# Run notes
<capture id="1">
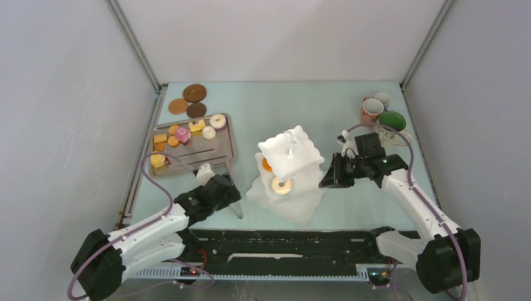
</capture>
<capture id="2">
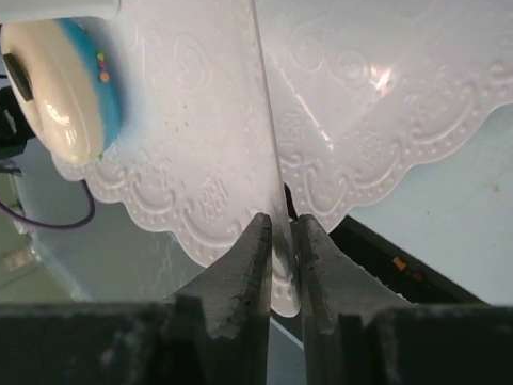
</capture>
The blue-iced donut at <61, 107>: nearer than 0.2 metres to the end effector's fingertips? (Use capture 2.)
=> Yes.
